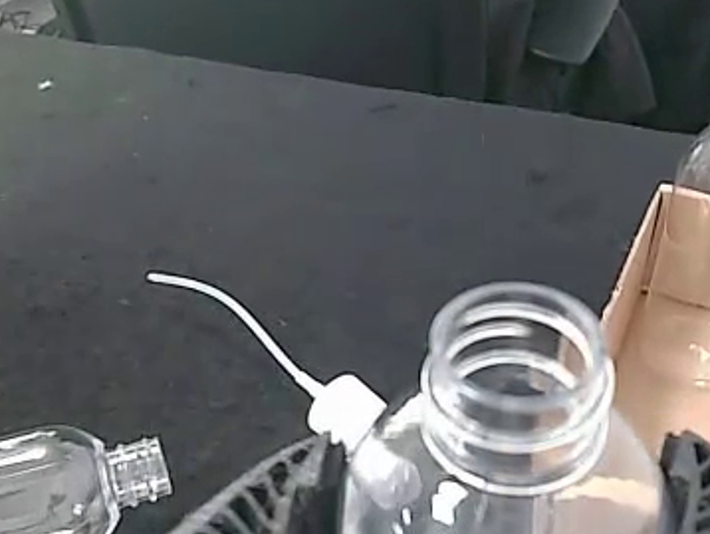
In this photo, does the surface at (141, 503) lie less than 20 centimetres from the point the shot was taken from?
No.
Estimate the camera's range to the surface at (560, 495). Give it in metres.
It's about 0.102 metres away.
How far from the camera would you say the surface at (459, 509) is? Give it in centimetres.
Roughly 10.4 centimetres from the viewpoint.
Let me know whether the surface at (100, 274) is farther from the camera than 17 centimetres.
Yes.
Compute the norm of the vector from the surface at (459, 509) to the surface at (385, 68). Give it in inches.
Approximately 27.9 inches.
